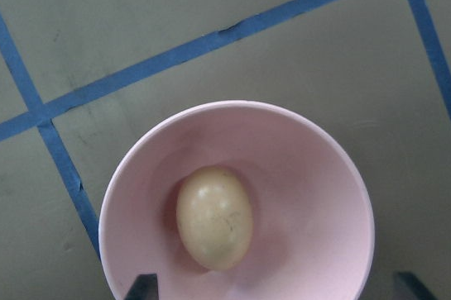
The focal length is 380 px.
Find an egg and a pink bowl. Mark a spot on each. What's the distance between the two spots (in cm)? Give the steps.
Egg: pixel (213, 209), depth: about 21.2 cm
Pink bowl: pixel (299, 280), depth: about 22.1 cm
Difference across the image: about 6.5 cm
Depth difference = 22.1 - 21.2 = 0.9 cm
Straight-line distance = sqrt(difference across the image^2 + depth difference^2) = sqrt(6.5^2 + 0.9^2) = 6.6 cm
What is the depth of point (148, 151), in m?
0.193
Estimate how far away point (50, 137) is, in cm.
23.7
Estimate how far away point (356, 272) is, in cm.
19.5
